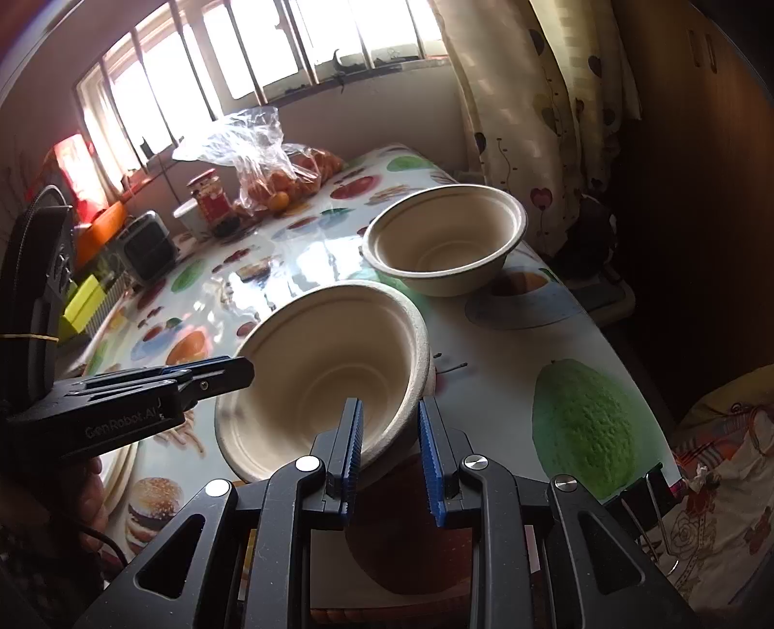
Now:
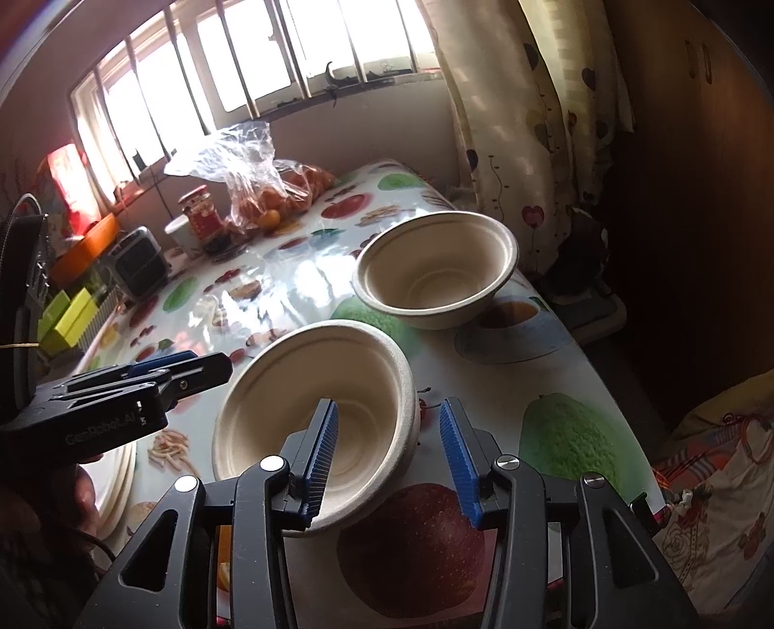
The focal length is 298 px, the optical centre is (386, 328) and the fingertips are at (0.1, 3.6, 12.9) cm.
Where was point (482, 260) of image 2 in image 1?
[491, 230]
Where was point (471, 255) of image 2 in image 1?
[480, 226]
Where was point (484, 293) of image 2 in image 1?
[494, 257]
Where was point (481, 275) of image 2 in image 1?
[490, 244]
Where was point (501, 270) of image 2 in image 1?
[510, 237]
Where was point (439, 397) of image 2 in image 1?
[449, 363]
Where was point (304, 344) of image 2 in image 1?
[312, 308]
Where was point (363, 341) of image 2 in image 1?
[372, 301]
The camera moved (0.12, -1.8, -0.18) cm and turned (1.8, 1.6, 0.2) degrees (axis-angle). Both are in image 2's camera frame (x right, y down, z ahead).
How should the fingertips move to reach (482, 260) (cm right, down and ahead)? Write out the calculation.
In image 1: (491, 230)
Lens distortion: too large to triangulate
Depth ≈ 24.5 cm
Right of the camera ≈ 8.3 cm
Down from the camera ≈ -6.0 cm
From the fingertips = (right, down, depth) − fingertips = (8.3, -6.0, 24.5) − (0.1, 3.6, 12.9) = (8.2, -9.6, 11.6) cm
If I closed now, would that point be between the fingertips? no
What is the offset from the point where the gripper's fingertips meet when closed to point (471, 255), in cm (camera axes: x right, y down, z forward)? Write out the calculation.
In image 1: (480, 226)
Lens distortion: too large to triangulate
Depth ≈ 25.4 cm
Right of the camera ≈ 7.6 cm
Down from the camera ≈ -6.5 cm
From the fingertips = (right, down, depth) − fingertips = (7.6, -6.5, 25.4) − (0.1, 3.6, 12.9) = (7.5, -10.1, 12.5) cm
If I closed now, would that point be between the fingertips? no
